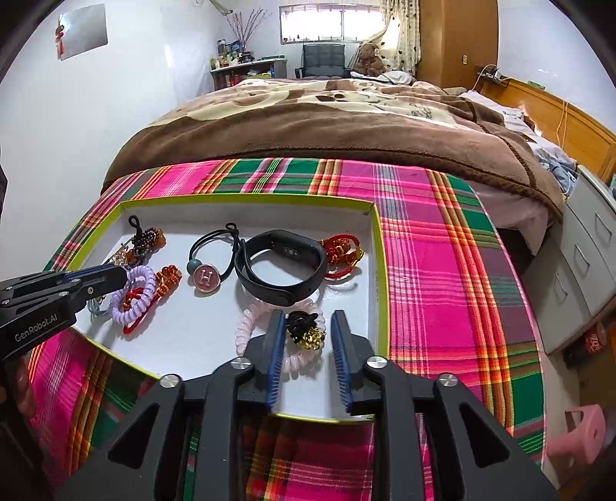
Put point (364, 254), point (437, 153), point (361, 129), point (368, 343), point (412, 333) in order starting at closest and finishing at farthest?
1. point (368, 343)
2. point (412, 333)
3. point (364, 254)
4. point (437, 153)
5. point (361, 129)

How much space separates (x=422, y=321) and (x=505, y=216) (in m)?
0.65

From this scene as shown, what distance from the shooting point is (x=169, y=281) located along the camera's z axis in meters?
0.16

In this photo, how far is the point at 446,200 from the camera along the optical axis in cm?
23.0

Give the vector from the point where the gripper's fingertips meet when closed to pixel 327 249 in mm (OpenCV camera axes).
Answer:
(14, -42, 32)

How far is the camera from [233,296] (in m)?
0.16

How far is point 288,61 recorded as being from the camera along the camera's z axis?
1983 millimetres

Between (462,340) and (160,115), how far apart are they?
215.9 cm

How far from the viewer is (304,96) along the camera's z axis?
81.4 centimetres

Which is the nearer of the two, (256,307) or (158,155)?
(256,307)

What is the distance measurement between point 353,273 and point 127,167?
827 millimetres

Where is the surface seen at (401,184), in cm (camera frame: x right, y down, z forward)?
(11.1, -8.6, 25.1)

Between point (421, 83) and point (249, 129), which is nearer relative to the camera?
point (249, 129)

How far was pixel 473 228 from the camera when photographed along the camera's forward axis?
19.8 cm

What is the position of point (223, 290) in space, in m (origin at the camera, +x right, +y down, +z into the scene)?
(-0.060, 0.023, 0.164)

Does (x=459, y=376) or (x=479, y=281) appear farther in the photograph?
(x=479, y=281)

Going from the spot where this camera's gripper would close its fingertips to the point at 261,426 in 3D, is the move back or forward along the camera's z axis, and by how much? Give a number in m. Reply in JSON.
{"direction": "back", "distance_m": 0.026}

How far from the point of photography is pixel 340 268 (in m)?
0.17

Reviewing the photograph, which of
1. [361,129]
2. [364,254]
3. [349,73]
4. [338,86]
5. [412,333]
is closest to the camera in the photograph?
[412,333]

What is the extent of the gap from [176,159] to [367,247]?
0.64m

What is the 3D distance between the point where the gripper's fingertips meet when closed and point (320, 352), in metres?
0.02

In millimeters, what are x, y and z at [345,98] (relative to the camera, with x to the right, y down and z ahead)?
(157, -635, 774)

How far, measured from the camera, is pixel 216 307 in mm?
154

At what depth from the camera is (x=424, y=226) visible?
0.20 metres

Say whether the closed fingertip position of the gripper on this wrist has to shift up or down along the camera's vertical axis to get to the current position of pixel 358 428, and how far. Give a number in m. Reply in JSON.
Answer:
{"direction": "down", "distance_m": 0.054}

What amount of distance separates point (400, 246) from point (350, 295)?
0.07m

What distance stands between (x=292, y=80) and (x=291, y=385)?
77.48 inches
